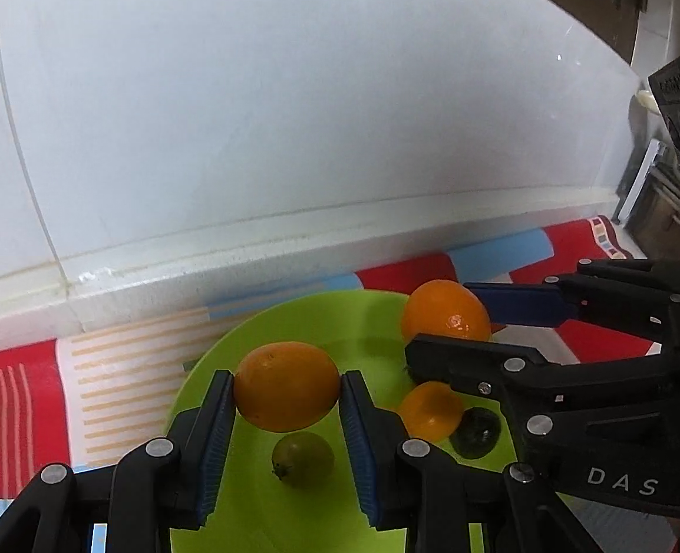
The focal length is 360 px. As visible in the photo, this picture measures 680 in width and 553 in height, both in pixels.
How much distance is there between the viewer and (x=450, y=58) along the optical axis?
0.639 ft

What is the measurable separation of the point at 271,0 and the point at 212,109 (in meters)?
0.063

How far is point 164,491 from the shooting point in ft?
0.193

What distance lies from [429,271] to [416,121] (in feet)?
0.372

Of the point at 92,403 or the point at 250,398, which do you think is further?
the point at 92,403

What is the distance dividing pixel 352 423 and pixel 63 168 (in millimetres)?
171

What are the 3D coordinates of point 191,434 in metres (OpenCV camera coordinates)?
(-0.035, 0.038, 0.076)

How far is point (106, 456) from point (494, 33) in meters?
0.352

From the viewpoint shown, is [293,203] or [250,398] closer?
[250,398]

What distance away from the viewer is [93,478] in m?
0.057

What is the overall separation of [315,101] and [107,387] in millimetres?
197

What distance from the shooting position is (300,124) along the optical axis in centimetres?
18.5

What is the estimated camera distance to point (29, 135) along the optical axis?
113 millimetres

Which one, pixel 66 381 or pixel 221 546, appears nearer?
pixel 221 546

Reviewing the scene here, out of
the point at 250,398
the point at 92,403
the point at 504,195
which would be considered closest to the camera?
the point at 250,398

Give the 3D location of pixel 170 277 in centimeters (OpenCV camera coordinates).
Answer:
(-9.7, 0.0, 19.3)

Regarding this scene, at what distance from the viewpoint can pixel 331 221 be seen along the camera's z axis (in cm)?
23.9

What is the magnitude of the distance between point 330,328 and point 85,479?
0.546ft

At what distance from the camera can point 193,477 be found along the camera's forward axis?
63 millimetres

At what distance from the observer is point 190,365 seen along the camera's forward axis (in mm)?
187

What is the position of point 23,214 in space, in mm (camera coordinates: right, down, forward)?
(-163, -35, 133)

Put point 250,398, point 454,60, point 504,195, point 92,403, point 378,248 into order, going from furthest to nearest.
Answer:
point 504,195, point 378,248, point 454,60, point 92,403, point 250,398

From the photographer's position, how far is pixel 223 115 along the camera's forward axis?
0.528 ft
